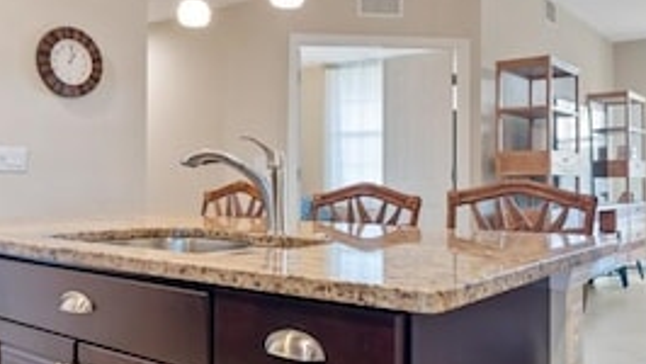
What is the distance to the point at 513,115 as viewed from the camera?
17.5 feet

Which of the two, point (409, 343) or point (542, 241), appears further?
point (542, 241)

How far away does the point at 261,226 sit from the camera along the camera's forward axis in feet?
6.86

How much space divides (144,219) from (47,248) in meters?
0.90

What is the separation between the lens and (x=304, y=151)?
21.2 feet

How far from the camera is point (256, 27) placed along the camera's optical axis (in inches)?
196

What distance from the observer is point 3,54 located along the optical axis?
341 cm

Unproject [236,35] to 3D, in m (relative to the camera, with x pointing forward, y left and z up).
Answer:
(5.08, 0.64, 1.09)

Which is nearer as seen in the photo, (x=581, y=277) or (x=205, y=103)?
(x=581, y=277)

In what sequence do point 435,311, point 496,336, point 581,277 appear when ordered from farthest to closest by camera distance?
point 581,277 → point 496,336 → point 435,311

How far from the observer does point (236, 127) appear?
199 inches

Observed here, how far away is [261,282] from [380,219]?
1.72m

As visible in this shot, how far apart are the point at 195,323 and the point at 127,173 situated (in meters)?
2.94

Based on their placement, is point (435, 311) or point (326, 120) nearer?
point (435, 311)

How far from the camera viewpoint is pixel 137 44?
4.04 metres

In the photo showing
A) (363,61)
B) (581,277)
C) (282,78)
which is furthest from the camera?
(363,61)

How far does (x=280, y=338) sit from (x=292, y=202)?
3.88 meters

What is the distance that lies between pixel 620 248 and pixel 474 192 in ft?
2.42

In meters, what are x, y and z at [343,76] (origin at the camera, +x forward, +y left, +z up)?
(6.03, -0.18, 0.93)

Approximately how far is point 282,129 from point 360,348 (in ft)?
12.9

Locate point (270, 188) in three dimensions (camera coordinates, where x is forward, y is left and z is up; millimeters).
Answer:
(1997, 152, -18)

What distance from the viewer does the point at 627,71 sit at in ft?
26.0

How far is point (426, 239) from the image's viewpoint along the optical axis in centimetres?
172
